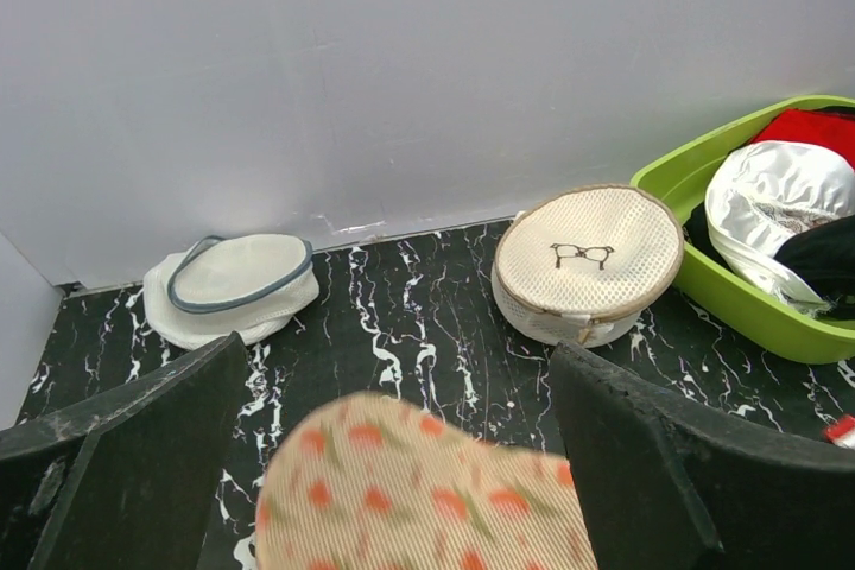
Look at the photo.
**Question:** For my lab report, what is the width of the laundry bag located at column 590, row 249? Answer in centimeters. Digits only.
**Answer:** 17.3

